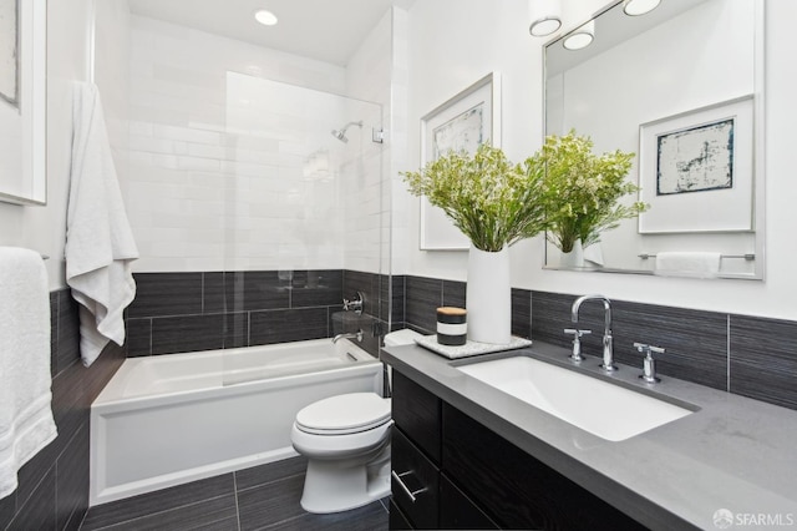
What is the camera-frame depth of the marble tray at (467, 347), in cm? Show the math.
Opposite edges: (416, 343), (531, 345)
Real size across the line of sight ≈ 39.5 cm
Apparent size = √((531 - 416)² + (345 - 343)²) = 115 px
Focal length ≈ 350 px
Distance = focal length · real size / apparent size = 350 · 39.5 / 115 = 120.2 cm
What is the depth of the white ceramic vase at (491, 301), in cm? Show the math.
Opposite edges: (489, 251), (489, 343)
Real size across the line of sight ≈ 32.6 cm
Apparent size = 343 - 251 = 92 px
Distance = focal length · real size / apparent size = 350 · 32.6 / 92 = 124.0 cm
